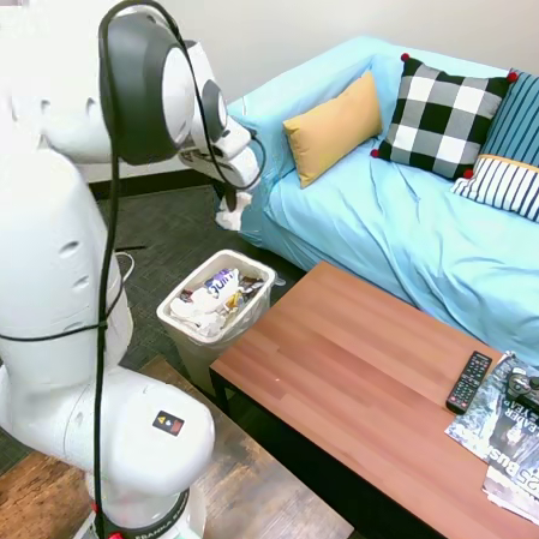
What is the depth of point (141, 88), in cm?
32.7
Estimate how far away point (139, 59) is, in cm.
32.4
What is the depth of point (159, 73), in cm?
33.1
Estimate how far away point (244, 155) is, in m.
0.841
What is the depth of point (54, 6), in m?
0.387
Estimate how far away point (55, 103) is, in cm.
33.2
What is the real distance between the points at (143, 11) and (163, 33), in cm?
9.6
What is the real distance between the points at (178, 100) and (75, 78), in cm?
7.0
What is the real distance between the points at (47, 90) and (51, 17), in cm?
5.5
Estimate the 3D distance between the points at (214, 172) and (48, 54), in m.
0.605
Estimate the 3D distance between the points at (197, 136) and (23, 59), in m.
0.410
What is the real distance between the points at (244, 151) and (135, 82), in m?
0.529
